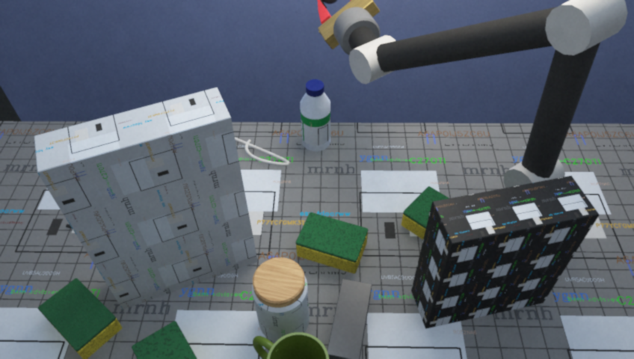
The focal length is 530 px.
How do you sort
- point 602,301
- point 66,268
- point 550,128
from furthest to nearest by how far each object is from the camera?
point 66,268 > point 602,301 > point 550,128

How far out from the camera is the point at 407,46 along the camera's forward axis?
29.72 inches

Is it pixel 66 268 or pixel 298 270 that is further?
pixel 66 268

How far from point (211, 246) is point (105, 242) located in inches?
5.61

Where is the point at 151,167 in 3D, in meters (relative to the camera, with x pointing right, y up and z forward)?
(-0.183, 0.014, 0.587)

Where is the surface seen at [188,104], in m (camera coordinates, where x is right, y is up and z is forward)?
(-0.145, 0.084, 0.596)

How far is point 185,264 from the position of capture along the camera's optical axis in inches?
28.98

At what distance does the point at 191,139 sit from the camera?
0.581m

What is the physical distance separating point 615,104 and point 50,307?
1.351 metres

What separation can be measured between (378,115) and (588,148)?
0.578 m

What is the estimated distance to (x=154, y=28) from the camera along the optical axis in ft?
4.023

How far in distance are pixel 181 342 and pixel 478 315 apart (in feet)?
1.316

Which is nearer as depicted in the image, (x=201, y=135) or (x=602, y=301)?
(x=201, y=135)

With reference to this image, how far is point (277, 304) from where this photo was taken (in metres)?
0.635

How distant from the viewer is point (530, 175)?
734 millimetres

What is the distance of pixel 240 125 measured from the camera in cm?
100.1

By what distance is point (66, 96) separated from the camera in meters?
1.389
